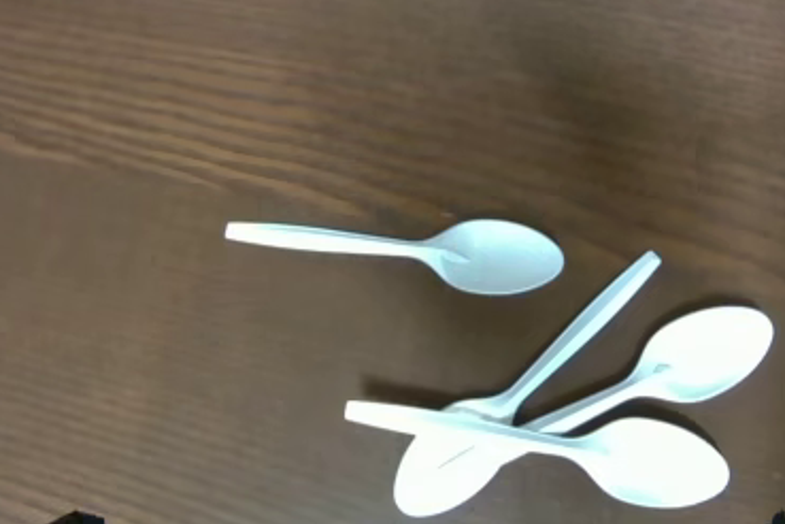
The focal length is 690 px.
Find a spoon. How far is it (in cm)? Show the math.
Pixel: (652, 465)
Endpoints: (345, 408), (728, 478)
Apparent size = √((728 - 345)² + (478 - 408)²) = 389 px
Real size ≈ 17.4 cm
Distance = focal length · real size / apparent size = 690 · 17.4 / 389 = 30.9 cm
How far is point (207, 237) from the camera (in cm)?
35.2
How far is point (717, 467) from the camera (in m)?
0.30
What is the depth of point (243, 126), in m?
0.37
